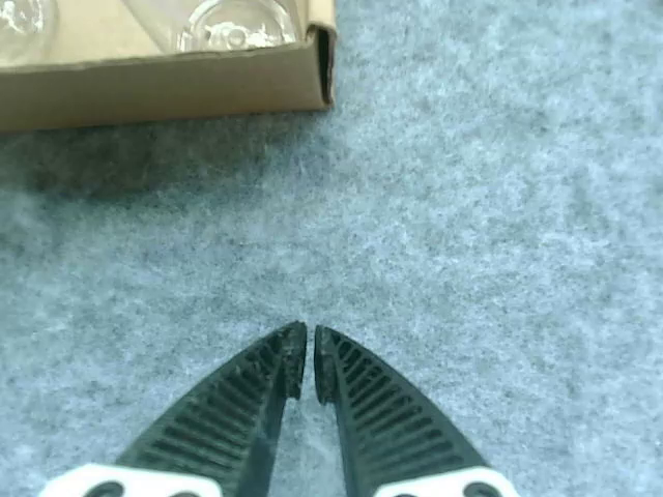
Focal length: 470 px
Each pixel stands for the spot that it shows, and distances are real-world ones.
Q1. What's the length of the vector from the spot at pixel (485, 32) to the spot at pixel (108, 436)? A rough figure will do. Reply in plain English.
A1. 166 mm or so.

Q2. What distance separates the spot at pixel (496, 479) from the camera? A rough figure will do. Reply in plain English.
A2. Maybe 77 mm.

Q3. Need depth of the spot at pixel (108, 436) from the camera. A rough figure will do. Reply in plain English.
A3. About 134 mm from the camera.

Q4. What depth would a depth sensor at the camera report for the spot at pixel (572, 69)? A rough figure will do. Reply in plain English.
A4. 144 mm, roughly.

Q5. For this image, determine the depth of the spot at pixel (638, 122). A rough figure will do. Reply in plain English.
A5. Approximately 141 mm.

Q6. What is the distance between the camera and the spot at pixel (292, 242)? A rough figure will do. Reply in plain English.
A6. It's about 140 mm away.

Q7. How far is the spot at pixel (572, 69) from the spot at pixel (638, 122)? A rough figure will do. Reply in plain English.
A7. Looks like 25 mm.

